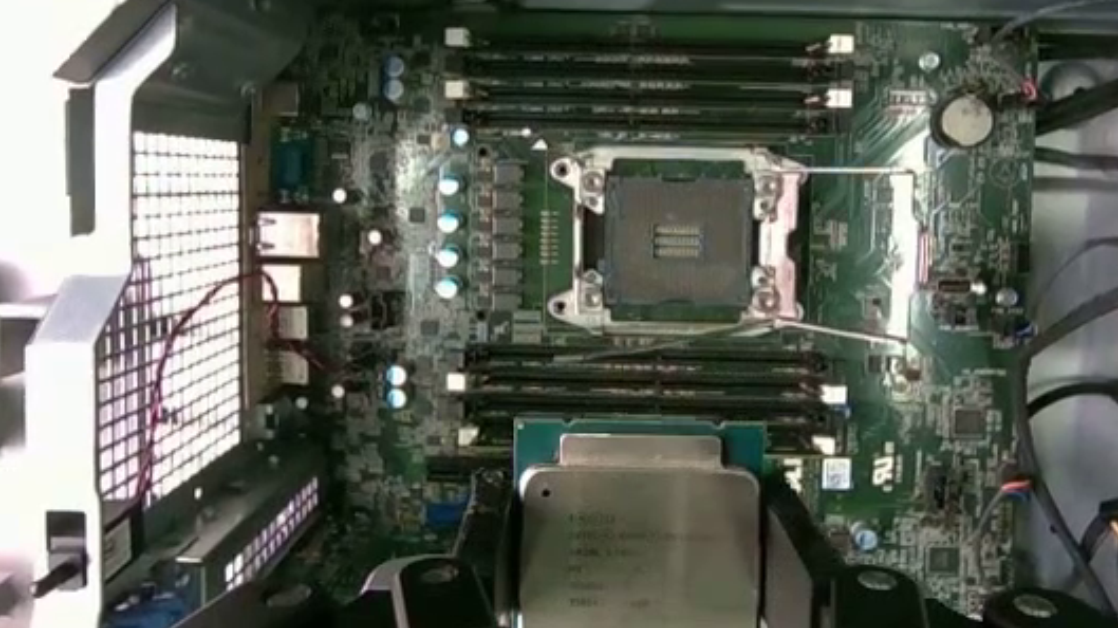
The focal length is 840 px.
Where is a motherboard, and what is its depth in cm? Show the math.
Pixel: (704, 218)
Edge pixels: (306, 295), (1026, 319)
Span in pixels = √((1026 - 306)² + (319 - 295)²) = 720 px
Actual span ≈ 28.9 cm
Distance from the camera = focal length × actual span / span in pixels = 840 × 28.9 / 720 = 33.7 cm
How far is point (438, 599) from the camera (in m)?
0.102
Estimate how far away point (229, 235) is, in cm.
29.7
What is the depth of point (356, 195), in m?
0.341
